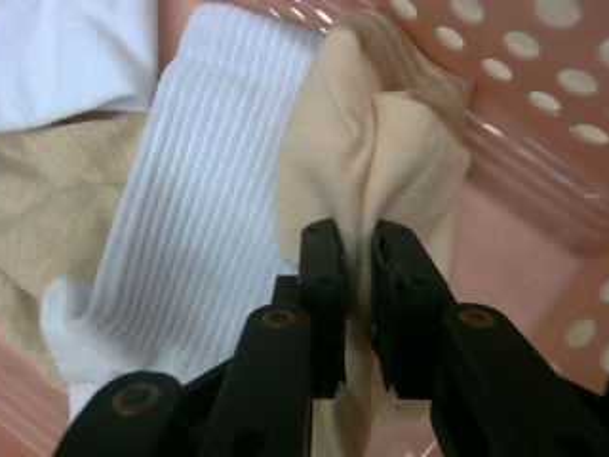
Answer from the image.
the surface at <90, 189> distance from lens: 12 cm
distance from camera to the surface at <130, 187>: 12 cm
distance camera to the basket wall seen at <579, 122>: 10 cm
